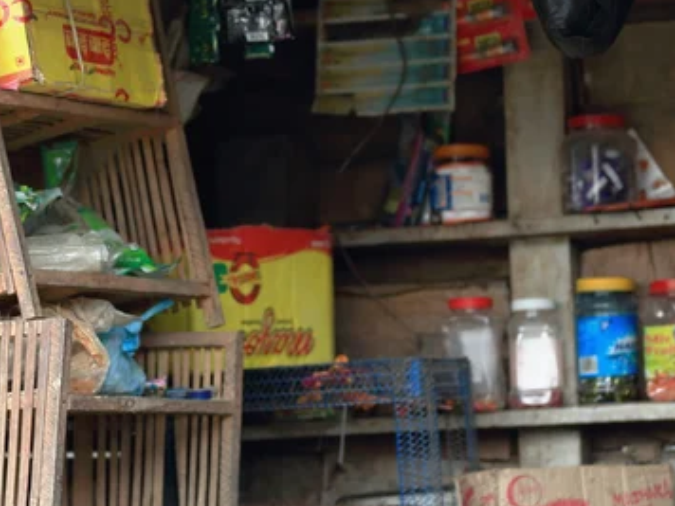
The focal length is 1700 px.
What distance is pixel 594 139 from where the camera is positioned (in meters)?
4.99

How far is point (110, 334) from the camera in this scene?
4.00m

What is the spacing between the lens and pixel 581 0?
11.9 ft

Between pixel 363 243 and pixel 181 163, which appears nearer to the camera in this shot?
pixel 181 163

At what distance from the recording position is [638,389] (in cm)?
487

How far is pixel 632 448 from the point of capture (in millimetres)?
5002

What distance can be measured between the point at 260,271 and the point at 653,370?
1.13 m

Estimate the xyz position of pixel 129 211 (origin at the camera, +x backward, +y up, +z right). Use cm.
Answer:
(-436, 11, -53)

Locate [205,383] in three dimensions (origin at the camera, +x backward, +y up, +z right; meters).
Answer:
(-4.19, -0.32, -0.33)

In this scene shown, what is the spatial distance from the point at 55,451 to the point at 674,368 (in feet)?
6.26

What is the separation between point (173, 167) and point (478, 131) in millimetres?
1423

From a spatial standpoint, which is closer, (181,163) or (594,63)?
(181,163)

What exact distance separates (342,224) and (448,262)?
36 cm

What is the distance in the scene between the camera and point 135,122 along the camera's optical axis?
4147mm

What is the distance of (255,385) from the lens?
476 centimetres

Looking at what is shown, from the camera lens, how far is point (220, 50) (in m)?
4.89

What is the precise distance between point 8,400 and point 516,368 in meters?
1.77

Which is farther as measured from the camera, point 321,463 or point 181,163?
point 321,463

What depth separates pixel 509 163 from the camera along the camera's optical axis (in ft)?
16.8

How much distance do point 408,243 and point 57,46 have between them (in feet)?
5.34

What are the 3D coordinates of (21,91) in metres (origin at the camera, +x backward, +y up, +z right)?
(-3.81, 0.36, -0.71)
